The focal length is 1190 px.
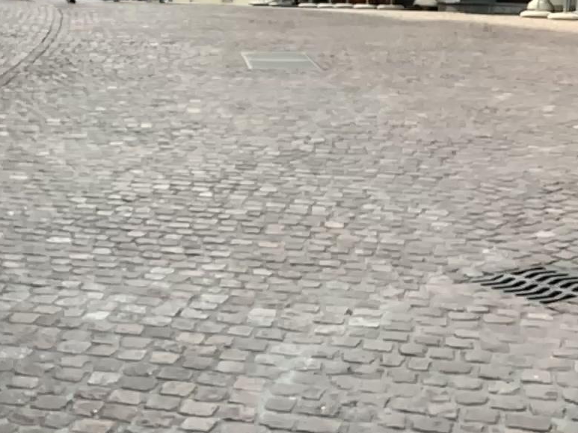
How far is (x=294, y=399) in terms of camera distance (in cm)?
343

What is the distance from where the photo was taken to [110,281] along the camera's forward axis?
14.8 feet

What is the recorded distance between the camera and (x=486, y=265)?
4913 mm

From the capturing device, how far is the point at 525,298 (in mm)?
4496

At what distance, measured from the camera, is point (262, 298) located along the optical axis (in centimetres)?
435

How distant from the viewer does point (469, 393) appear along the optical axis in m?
3.54
